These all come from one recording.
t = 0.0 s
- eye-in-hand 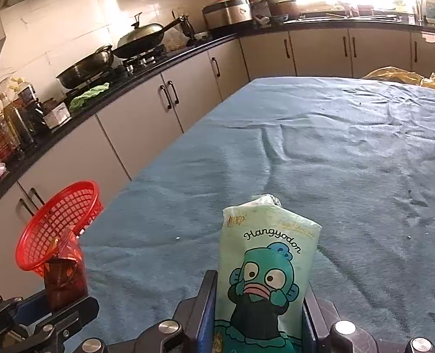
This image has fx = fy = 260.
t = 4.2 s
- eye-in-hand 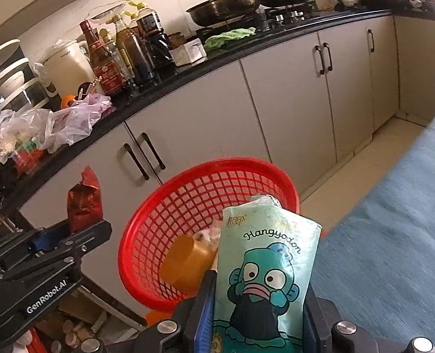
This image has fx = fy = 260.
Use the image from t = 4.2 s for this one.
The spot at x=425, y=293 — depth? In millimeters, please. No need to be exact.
124 mm.
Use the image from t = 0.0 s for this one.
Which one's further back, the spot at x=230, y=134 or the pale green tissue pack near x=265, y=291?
The spot at x=230, y=134.
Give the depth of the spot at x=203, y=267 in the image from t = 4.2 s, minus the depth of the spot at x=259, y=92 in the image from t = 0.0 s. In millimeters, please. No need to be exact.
-275 mm.
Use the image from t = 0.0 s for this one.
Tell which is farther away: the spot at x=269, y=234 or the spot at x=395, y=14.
The spot at x=395, y=14.
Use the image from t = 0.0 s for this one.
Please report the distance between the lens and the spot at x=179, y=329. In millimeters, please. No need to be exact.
74 mm.
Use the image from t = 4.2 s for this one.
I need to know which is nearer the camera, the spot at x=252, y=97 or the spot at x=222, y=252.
The spot at x=222, y=252.
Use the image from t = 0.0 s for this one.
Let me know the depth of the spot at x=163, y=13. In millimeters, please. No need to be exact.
1718 mm.
